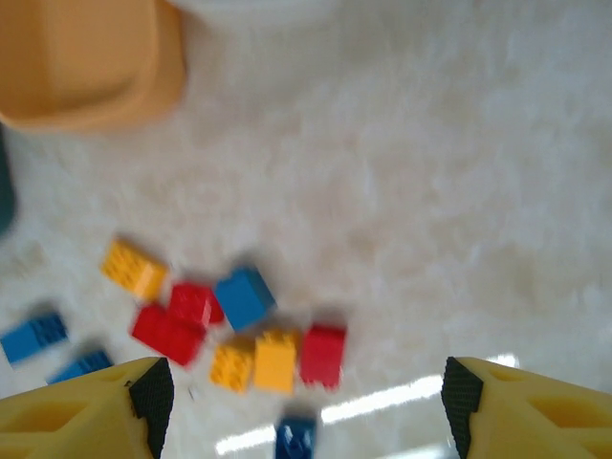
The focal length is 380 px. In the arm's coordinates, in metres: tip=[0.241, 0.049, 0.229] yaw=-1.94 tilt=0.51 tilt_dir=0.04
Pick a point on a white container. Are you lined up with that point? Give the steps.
White container: pixel (232, 14)
Where the gripper would land: (365, 279)
Offset right in the image: about -0.094 m
Offset up in the image: about 0.204 m
Image right, in the arm's axes = (cos(yaw), sin(yaw)) = (cos(-1.94), sin(-1.94)) = (-0.361, -0.933)
Image up, in the arm's axes = (-sin(yaw), cos(yaw)) = (0.933, -0.361)
Move = offset right * image right + offset up * image up = -0.094 * (-0.361, -0.933) + 0.204 * (0.933, -0.361) = (0.224, 0.014) m
Target = tip + move = (0.241, 0.049) + (0.224, 0.014) = (0.465, 0.063) m
Length of the move = sqrt(0.224^2 + 0.014^2) = 0.224 m
Lined up (within 0.02 m)? 0.224 >= 0.02, so no
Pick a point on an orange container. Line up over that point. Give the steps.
Orange container: pixel (90, 64)
Where the gripper would land: (365, 279)
Offset right in the image: about -0.258 m
Offset up in the image: about 0.204 m
Image right, in the arm's axes = (cos(yaw), sin(yaw)) = (cos(-1.94), sin(-1.94)) = (-0.361, -0.933)
Image up, in the arm's axes = (-sin(yaw), cos(yaw)) = (0.933, -0.361)
Move = offset right * image right + offset up * image up = -0.258 * (-0.361, -0.933) + 0.204 * (0.933, -0.361) = (0.283, 0.167) m
Target = tip + move = (0.241, 0.049) + (0.283, 0.167) = (0.524, 0.216) m
Length of the move = sqrt(0.283^2 + 0.167^2) = 0.329 m
Lined up before moving (within 0.02 m)? 0.329 >= 0.02, so no
